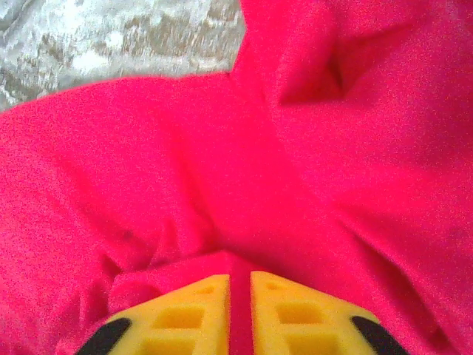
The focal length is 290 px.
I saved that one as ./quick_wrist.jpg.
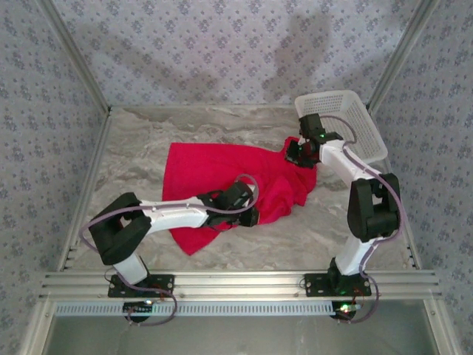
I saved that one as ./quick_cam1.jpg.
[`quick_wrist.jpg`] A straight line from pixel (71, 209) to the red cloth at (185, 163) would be 110 mm long.
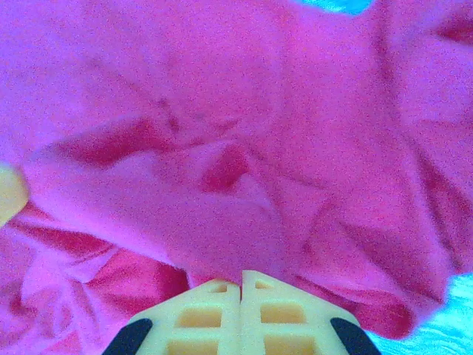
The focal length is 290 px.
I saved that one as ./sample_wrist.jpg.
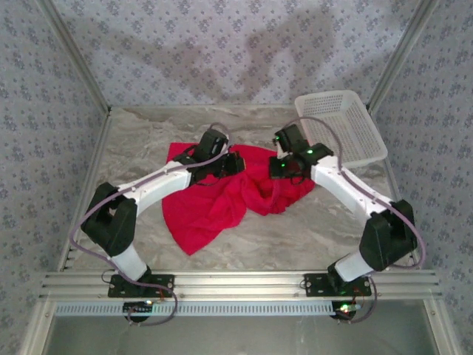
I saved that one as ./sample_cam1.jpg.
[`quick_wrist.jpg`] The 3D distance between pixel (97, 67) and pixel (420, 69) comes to 219 mm.
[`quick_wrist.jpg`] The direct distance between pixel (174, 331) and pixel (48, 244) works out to 264 mm.
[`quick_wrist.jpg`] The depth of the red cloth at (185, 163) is 191 mm.
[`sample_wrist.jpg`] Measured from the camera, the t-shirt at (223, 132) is 239 mm away.
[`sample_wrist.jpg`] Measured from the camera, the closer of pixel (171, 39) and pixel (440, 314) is pixel (440, 314).
